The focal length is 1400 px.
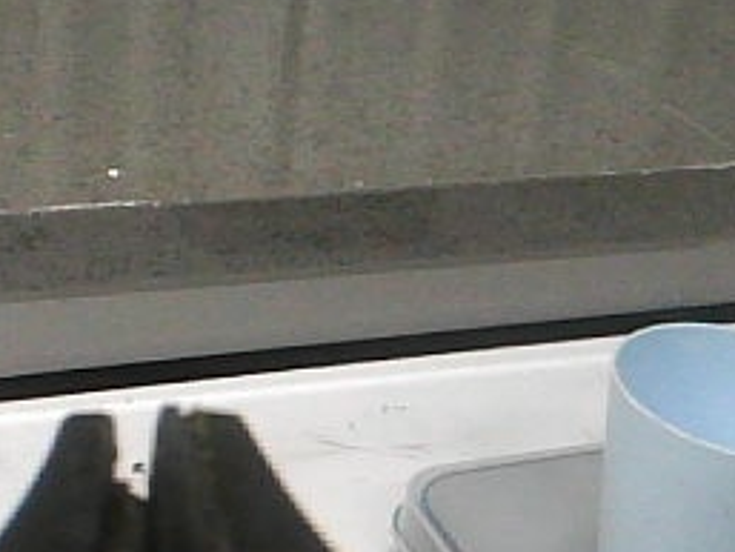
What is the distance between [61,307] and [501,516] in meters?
0.21

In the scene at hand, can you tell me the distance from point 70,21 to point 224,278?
25.0 cm

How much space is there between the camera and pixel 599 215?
2.270ft

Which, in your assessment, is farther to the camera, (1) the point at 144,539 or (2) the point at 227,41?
(2) the point at 227,41

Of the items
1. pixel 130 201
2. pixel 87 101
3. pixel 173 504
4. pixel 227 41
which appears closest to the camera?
pixel 173 504

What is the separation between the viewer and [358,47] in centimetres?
81.2

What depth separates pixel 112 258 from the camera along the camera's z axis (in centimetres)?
60.3

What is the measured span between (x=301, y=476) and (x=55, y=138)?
195 millimetres

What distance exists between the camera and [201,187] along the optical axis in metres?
0.61

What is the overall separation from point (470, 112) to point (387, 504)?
231 mm

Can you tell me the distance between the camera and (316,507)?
1.903 feet

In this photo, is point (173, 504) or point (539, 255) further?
point (539, 255)

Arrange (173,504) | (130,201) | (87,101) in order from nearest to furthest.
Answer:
(173,504) < (130,201) < (87,101)

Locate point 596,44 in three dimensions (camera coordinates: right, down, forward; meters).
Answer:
(0.134, -0.138, 0.856)

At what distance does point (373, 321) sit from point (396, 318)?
0.039ft

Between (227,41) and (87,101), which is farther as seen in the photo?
(227,41)

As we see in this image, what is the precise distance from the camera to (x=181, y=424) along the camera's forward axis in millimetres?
116

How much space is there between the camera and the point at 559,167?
680mm

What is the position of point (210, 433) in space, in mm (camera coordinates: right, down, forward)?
(-13, 13, 113)

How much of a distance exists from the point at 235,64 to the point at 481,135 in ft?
0.49

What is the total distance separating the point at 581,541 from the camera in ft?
1.72

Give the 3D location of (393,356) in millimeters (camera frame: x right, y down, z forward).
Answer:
(12, 39, 699)

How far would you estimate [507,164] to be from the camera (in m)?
0.68
